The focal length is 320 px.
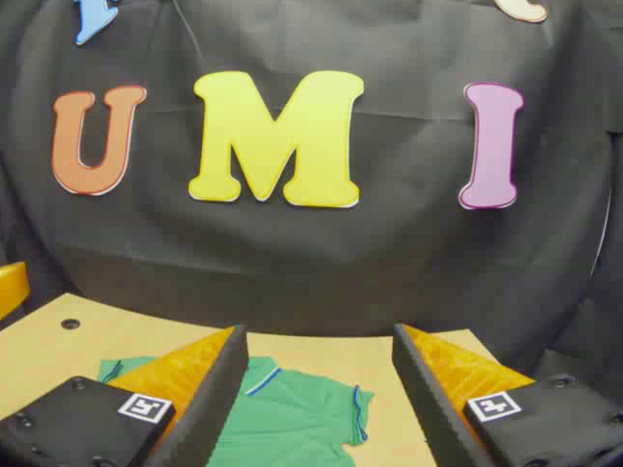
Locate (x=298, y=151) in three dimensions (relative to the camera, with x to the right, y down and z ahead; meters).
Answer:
(-0.026, -0.184, 0.596)

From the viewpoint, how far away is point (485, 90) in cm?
52.5

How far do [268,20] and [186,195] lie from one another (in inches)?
19.11

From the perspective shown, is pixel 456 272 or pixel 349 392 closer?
pixel 349 392

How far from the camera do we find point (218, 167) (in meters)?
0.610

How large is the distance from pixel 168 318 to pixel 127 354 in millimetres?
188

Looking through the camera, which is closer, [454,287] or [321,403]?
[321,403]

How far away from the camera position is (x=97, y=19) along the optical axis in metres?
0.503

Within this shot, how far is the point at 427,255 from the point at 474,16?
67.1cm

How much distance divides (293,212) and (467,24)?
657mm

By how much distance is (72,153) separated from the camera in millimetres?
586

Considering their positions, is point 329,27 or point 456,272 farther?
point 456,272

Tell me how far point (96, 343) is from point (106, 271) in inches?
8.71

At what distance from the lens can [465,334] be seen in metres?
0.683

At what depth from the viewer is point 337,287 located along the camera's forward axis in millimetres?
673

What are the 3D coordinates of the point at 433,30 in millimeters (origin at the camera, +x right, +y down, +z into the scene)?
(278, -510, 511)

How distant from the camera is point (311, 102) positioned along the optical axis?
56.9 cm

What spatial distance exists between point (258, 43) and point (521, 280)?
898mm

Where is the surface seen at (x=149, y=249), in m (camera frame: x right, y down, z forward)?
(-0.375, 0.053, 0.650)

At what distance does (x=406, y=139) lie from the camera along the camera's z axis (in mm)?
577

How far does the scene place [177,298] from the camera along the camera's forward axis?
693 millimetres
